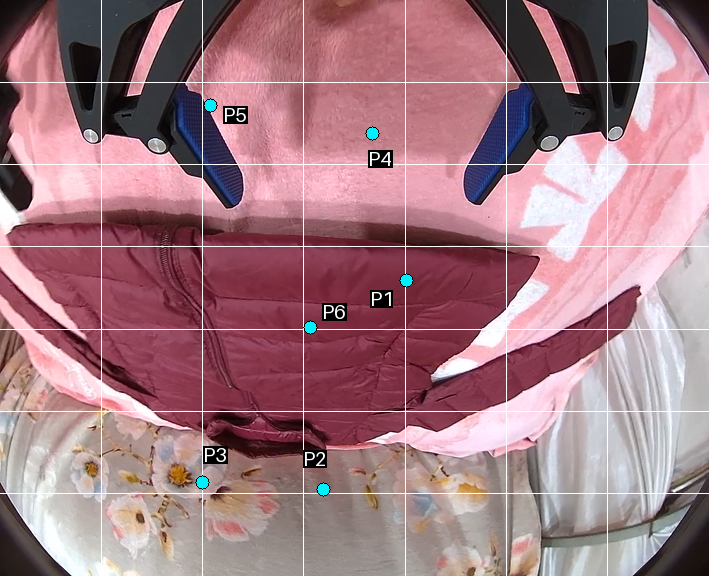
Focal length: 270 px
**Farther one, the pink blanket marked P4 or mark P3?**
mark P3

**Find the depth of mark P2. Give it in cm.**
about 49.4 cm

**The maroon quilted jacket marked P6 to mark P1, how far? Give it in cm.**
about 8.4 cm

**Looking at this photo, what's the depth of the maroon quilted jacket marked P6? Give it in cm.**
about 20.2 cm

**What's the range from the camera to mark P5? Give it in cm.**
about 10.6 cm

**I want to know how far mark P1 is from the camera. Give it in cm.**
about 16.0 cm

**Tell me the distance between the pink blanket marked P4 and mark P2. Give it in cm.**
about 67.5 cm

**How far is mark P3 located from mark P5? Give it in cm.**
about 72.1 cm

